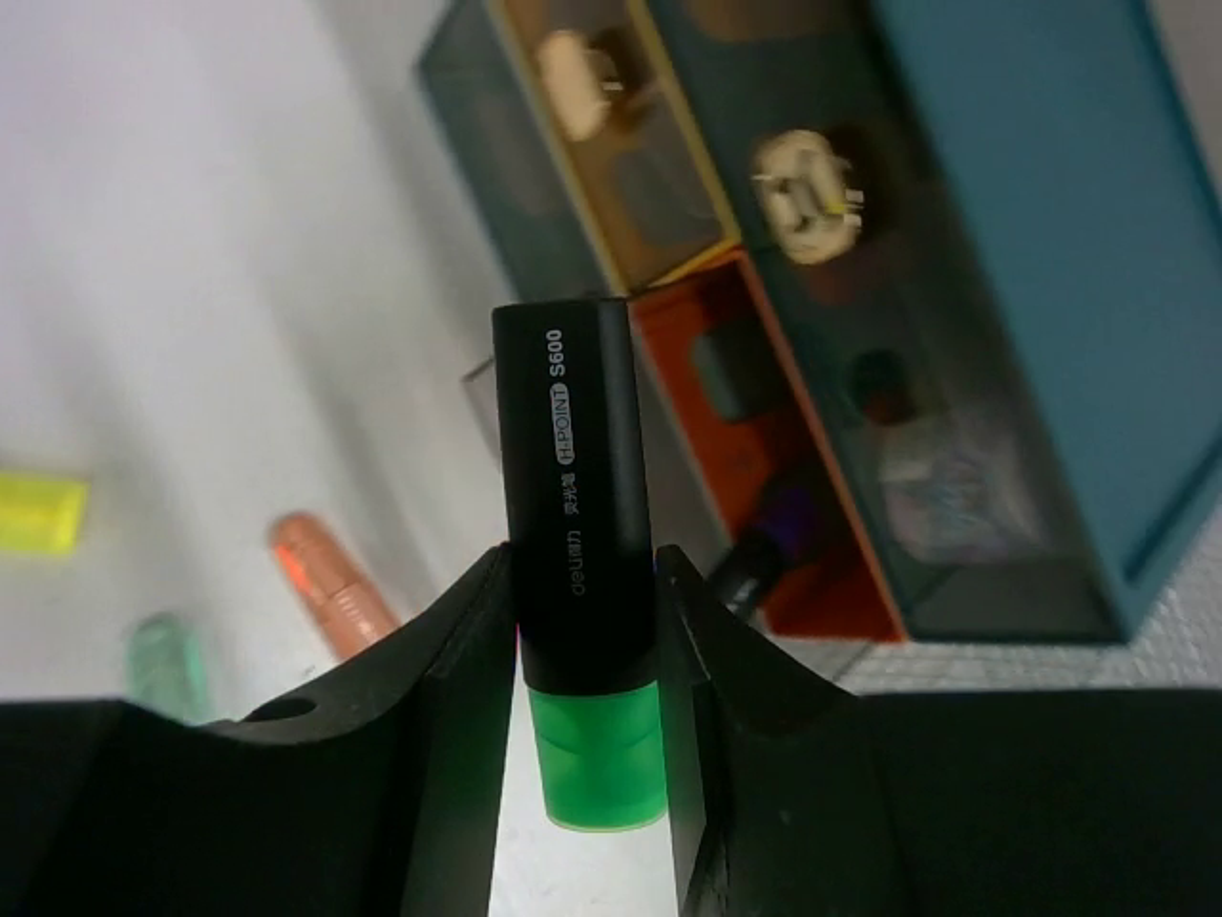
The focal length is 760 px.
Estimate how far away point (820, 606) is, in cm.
33.7
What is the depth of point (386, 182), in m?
0.37
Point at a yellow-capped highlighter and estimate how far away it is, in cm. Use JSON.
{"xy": [41, 507], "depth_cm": 25.7}
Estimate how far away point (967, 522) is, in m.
0.26
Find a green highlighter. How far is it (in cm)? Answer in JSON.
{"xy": [566, 383], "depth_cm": 13.1}
